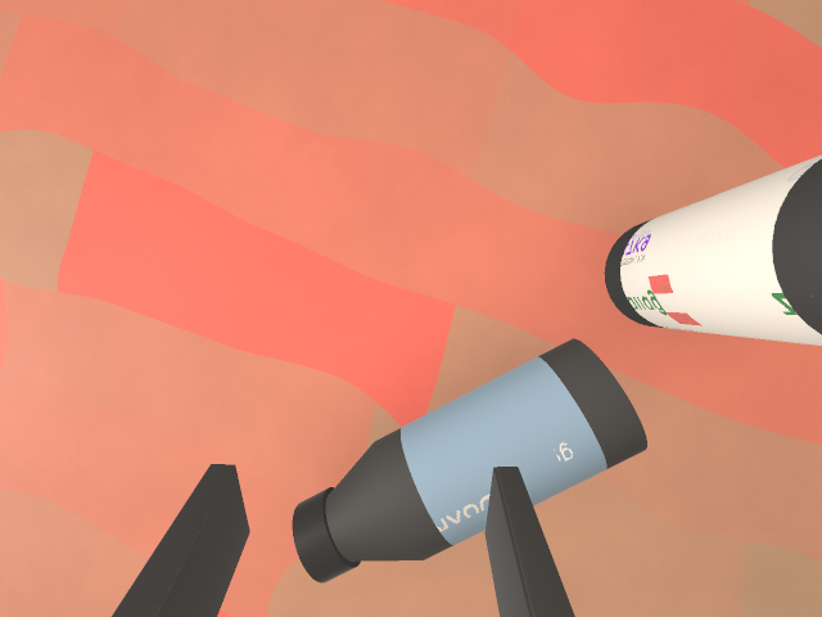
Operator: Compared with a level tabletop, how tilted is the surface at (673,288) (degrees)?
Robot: 90°
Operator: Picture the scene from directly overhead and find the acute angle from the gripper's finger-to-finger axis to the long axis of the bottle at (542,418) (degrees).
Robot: 29°
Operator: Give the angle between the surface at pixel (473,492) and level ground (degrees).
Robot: 3°
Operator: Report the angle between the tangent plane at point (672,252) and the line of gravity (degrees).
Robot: 0°
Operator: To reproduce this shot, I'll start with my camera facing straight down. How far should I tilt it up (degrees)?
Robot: 3°
